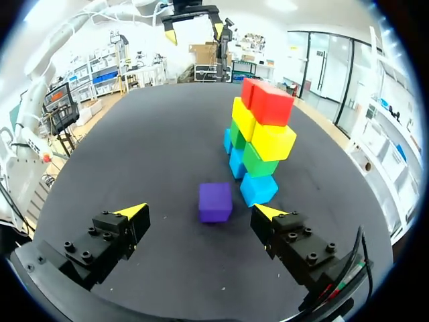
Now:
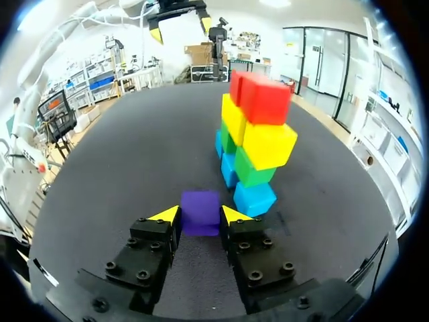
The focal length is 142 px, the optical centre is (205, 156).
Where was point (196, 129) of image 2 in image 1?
[205, 126]
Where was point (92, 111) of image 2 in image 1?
[95, 105]
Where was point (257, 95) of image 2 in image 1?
[266, 101]
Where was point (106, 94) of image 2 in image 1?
[108, 88]
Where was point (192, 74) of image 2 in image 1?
[196, 72]
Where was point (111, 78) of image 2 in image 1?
[115, 73]
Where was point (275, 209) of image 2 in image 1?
[277, 199]
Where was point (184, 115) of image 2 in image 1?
[193, 113]
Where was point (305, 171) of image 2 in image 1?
[303, 169]
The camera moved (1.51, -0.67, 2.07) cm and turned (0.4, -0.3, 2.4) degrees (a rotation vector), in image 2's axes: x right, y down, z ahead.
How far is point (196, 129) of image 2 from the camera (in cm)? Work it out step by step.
In image 1: (205, 126)
Lens distortion: small
With the camera's turn undone = (205, 126) rotated by (-0.4, 0.3, -2.4) degrees = (205, 127)
Parallax in x = 205 − 196 = 9 px, too small to triangulate
Depth ≈ 26.4 cm
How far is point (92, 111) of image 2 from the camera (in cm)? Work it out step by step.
In image 1: (95, 105)
Lens distortion: too large to triangulate
Depth ≈ 218.2 cm
